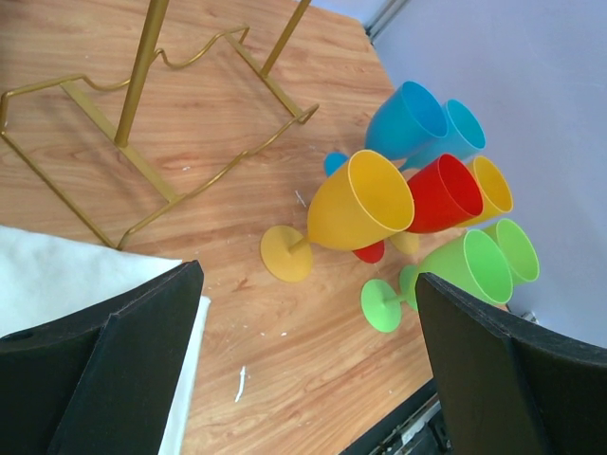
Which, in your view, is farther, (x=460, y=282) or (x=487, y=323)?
(x=460, y=282)

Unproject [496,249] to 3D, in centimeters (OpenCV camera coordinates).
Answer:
(21.3, 2.1, 41.8)

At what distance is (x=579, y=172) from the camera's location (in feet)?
2.110

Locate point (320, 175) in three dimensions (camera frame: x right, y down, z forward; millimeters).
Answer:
(16, -81, 550)

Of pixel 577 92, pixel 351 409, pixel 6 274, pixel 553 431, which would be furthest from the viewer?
pixel 577 92

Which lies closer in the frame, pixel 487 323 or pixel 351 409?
pixel 487 323

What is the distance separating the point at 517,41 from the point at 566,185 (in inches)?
11.05

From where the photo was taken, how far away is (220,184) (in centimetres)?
44.3

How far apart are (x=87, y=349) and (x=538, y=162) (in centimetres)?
79.1

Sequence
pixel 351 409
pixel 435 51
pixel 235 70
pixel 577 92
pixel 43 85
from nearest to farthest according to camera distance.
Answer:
pixel 43 85
pixel 351 409
pixel 235 70
pixel 577 92
pixel 435 51

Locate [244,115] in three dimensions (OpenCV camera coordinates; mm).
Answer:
(-90, -160, 511)

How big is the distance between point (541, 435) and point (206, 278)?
350 mm

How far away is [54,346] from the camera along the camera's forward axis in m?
0.067

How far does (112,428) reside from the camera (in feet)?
0.280

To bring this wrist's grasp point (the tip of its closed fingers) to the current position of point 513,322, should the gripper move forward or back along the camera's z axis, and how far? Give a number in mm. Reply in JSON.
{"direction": "back", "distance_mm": 56}

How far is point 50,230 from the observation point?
321 mm

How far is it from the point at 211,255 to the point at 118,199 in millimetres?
107

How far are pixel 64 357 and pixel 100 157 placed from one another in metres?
0.361

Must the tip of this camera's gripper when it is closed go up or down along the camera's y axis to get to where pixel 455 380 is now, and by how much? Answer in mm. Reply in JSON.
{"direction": "down", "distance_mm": 26}

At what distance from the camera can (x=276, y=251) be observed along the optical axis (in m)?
0.447

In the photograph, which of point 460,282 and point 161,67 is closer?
point 460,282

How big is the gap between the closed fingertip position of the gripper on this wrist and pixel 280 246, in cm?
30.6

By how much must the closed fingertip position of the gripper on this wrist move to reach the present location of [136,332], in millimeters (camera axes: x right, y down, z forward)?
(-44, 8, -54)

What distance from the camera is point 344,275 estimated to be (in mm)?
497

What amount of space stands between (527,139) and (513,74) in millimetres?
126

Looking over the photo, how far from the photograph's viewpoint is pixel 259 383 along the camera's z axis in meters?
0.372

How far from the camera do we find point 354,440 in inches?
15.95
